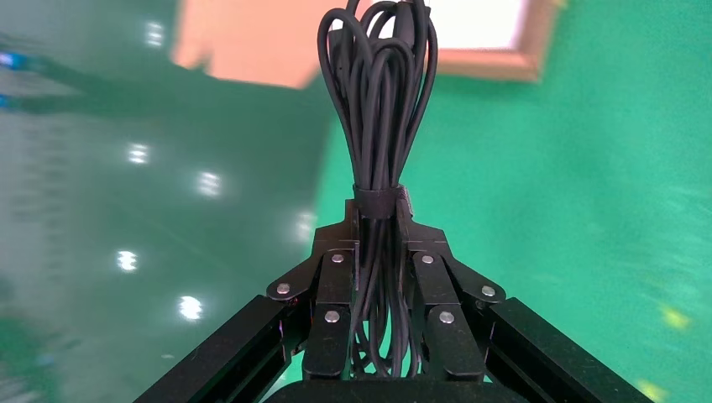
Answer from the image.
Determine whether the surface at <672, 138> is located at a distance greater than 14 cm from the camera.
Yes.
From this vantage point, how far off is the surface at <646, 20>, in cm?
25.5 cm.
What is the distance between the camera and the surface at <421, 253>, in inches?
4.9 in.
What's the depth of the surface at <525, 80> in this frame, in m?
0.298 m.
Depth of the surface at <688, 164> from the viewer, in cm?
25.0 cm.
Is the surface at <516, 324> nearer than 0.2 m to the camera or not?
Yes.
